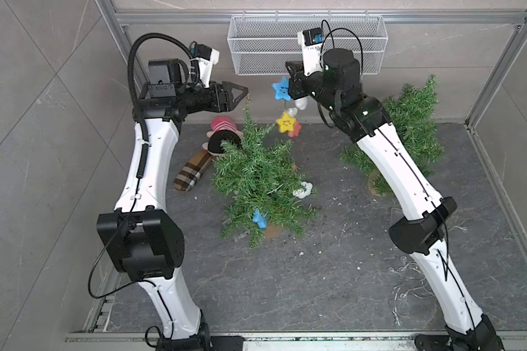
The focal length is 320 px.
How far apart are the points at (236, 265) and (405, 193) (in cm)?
53.2
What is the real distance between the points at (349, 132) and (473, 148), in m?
0.789
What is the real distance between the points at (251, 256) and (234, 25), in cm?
65.8
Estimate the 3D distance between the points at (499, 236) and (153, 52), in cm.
120.2
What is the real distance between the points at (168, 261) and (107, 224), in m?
0.109
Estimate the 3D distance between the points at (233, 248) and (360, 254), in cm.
35.8
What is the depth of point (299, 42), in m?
0.675
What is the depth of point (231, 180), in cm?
77.0
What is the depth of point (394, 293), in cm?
83.3
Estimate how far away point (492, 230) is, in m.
0.959
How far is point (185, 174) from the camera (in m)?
1.036
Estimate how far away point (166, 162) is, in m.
0.561
